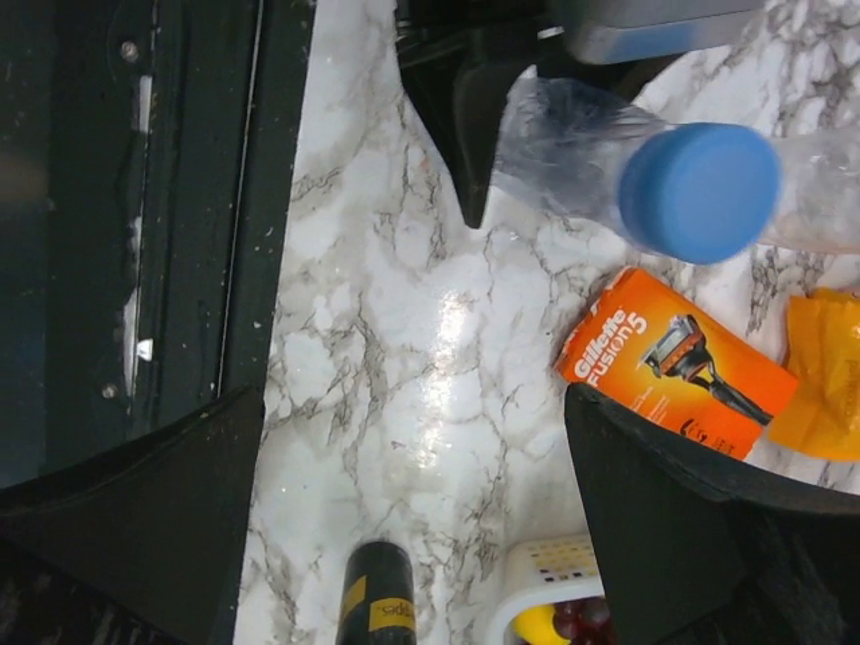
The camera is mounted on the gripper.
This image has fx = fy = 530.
Q1. In the picture, is moving to the blue cap at (700, 187) from the centre a move towards or away from the left edge?
A1. Away from.

Q2. If I add a logo on one half, which half keeps it off the blue cap at (700, 187), right or left?
A2. Left.

